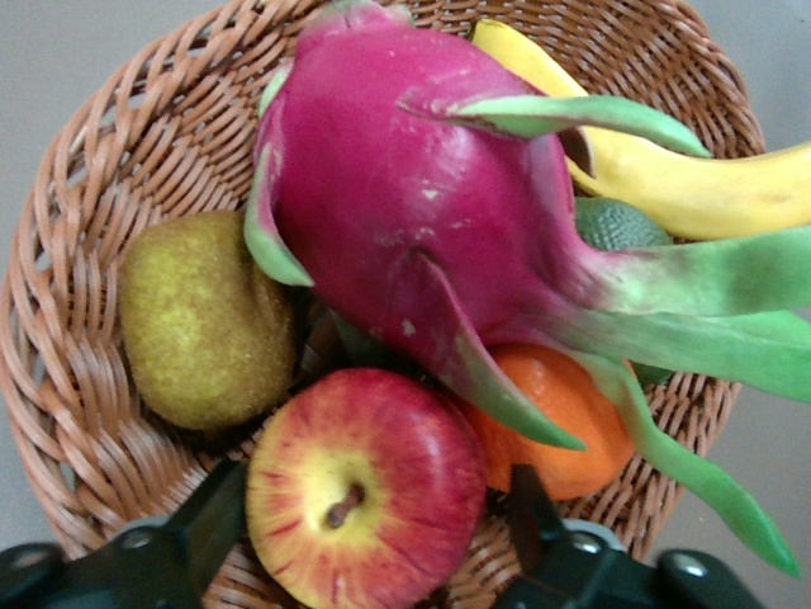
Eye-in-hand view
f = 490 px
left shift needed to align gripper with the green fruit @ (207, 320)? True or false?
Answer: true
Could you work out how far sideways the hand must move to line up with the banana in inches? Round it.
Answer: The off-center distance of the banana from the gripper centerline is 6 in right.
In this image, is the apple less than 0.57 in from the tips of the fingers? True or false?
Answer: false
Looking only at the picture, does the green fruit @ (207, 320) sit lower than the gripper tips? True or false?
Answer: False.
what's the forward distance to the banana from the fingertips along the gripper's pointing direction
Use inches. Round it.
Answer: Looking down the gripper's axis, the fingertips are behind the banana by 3 in.
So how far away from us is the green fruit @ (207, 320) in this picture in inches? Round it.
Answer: From the lens, the green fruit @ (207, 320) is about 5 in away.
